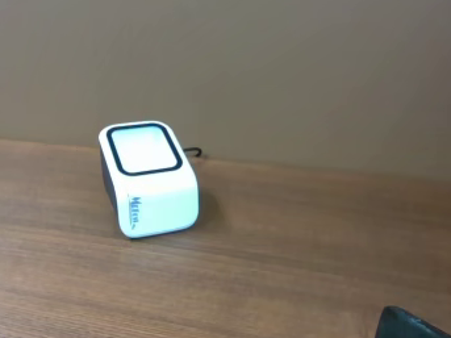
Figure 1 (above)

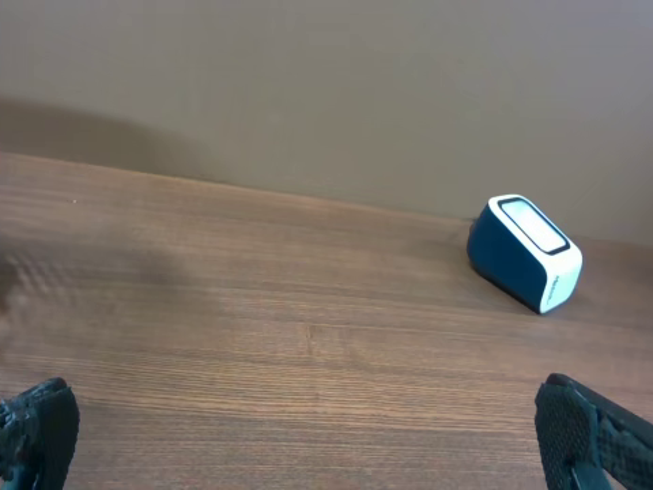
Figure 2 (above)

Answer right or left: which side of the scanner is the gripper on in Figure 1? right
